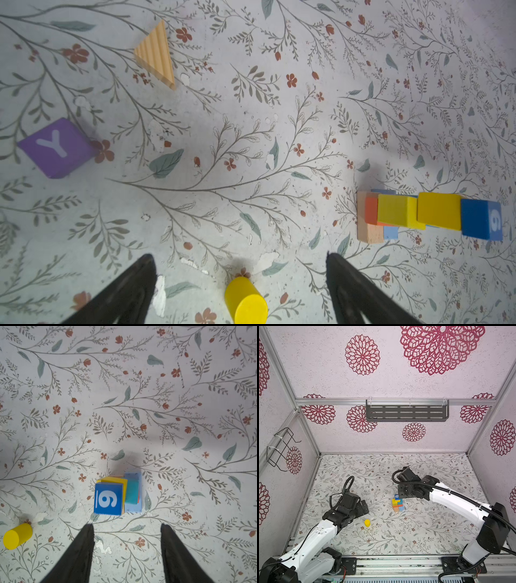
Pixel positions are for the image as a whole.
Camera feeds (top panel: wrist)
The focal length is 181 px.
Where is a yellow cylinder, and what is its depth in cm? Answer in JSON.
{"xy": [245, 299], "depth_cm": 14.8}
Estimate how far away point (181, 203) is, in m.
0.165
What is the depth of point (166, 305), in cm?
15.4
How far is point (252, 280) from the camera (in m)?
0.182
